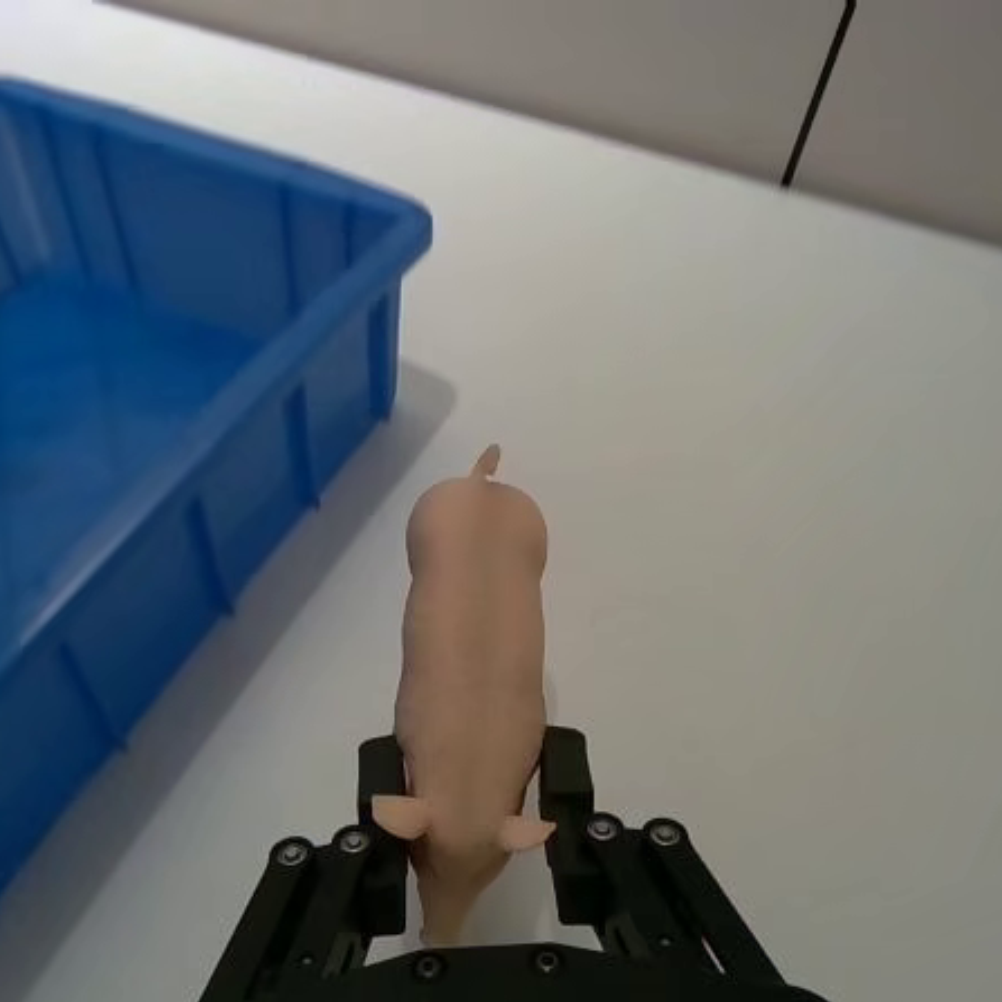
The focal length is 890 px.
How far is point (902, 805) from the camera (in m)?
0.23
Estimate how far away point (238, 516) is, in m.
0.23
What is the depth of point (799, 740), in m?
0.24
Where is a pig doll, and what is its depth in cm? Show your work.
Pixel: (474, 633)
Edge pixels: (397, 697), (543, 694)
Apparent span = √((543 − 397)² + (697 − 694)²) = 146 px
Real span ≈ 2.8 cm
Distance = focal length × real span ÷ apparent span = 890 × 2.8 ÷ 146 = 17.1 cm
